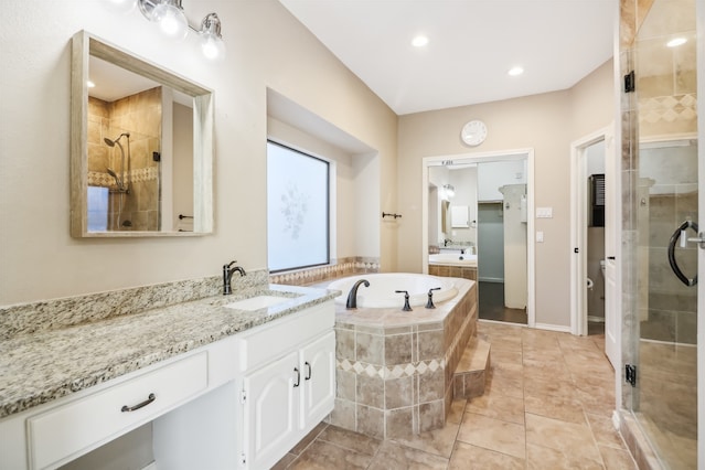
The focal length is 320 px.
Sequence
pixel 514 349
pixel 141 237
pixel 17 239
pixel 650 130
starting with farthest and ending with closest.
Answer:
pixel 514 349, pixel 650 130, pixel 141 237, pixel 17 239

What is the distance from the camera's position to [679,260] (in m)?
1.47

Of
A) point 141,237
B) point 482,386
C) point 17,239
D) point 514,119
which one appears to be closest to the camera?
point 17,239

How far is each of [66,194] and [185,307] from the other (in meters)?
0.62

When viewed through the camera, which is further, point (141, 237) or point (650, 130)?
point (650, 130)

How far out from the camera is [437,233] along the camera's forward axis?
4709 mm

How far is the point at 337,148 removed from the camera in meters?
3.60

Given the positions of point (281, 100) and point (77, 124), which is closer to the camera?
point (77, 124)

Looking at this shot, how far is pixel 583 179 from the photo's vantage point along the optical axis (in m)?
3.35

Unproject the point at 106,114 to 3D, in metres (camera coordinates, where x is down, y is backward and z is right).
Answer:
(-0.47, -1.24, -0.96)

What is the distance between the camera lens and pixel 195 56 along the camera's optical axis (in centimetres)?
159

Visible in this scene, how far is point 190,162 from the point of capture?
5.27 ft

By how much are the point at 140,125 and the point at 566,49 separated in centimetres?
328

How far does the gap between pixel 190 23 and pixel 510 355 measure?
3355 millimetres

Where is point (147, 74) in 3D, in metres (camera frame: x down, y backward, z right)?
(-0.71, -1.40, -0.91)

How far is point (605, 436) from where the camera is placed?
177cm

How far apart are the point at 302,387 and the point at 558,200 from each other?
338 cm

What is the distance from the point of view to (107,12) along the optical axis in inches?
49.2

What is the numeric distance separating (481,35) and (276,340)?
2.73 metres

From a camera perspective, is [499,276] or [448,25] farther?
[499,276]

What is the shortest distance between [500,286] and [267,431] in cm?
456

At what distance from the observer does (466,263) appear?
412 centimetres

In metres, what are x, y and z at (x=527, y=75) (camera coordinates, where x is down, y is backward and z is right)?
(-1.60, -3.19, 1.76)
